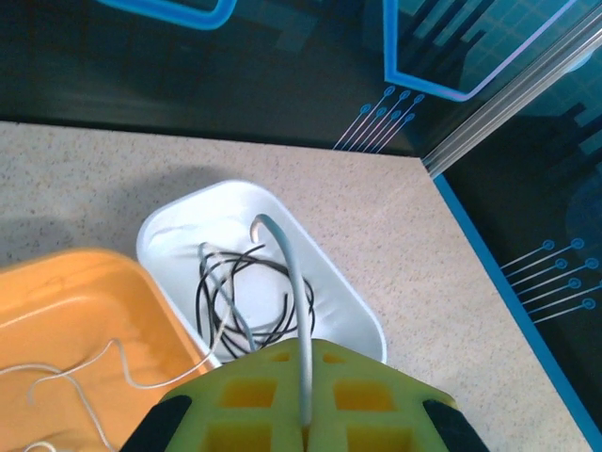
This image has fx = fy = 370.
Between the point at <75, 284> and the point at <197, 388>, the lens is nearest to the point at <197, 388>.
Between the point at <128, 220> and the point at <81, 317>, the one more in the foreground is the point at <81, 317>.
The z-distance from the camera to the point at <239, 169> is 0.48 meters.
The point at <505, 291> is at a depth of 0.67 meters.
